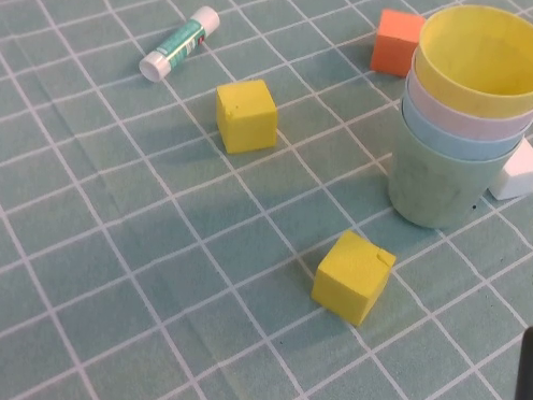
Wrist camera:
Prompt: How wide should I open the fingers to get around the yellow cube at [351, 275]? No need to be exact.
Response: 38 mm

Prompt: please estimate depth for the yellow cup at [486, 61]
No need to be exact.
Response: 388 mm

Prompt: What depth would a depth sensor at the camera report for the green cup at [435, 189]? No need to be exact.
Response: 399 mm

Prompt: What's the distance to the yellow cube at [351, 275] from the camera position? No need to be exact.
Response: 374 mm

